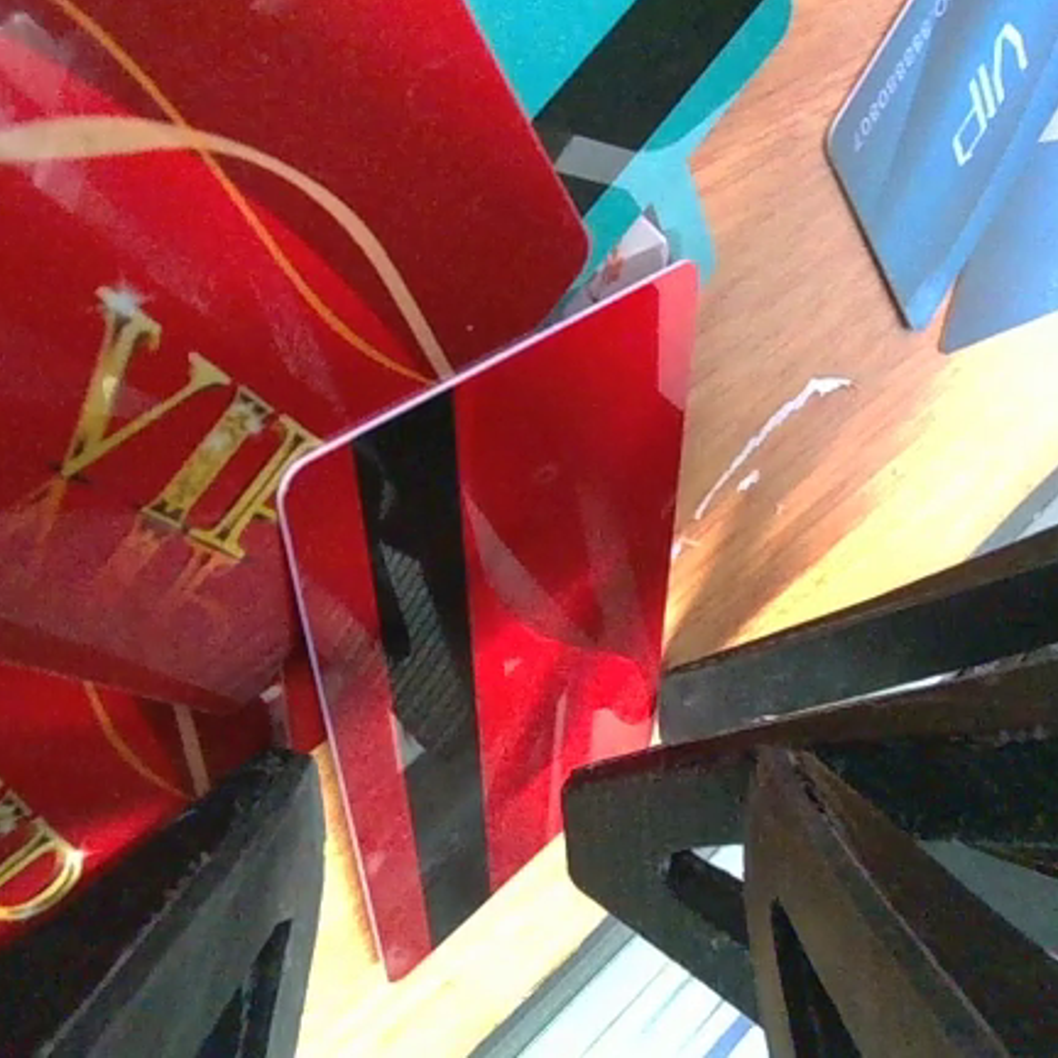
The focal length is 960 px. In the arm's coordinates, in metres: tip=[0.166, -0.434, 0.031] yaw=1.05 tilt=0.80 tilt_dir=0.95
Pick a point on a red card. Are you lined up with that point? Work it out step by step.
Red card: pixel (145, 189)
Spot straight below the gripper: (429, 719)
Error right in the image ~ -0.022 m
Error up in the image ~ 0.063 m
Image right, in the arm's axes = (cos(yaw), sin(yaw)) = (cos(1.05), sin(1.05)) = (0.498, 0.867)
Image up, in the arm's axes = (-sin(yaw), cos(yaw)) = (-0.867, 0.498)
Move = error right * image right + error up * image up = -0.022 * (0.498, 0.867) + 0.063 * (-0.867, 0.498) = (-0.066, 0.012) m
New position = tip + move = (0.166, -0.434) + (-0.066, 0.012) = (0.100, -0.422) m
Distance to move = sqrt((-0.066)**2 + 0.012**2) = 0.067 m
Lined up (within 0.02 m)? 0.067 >= 0.02, so no
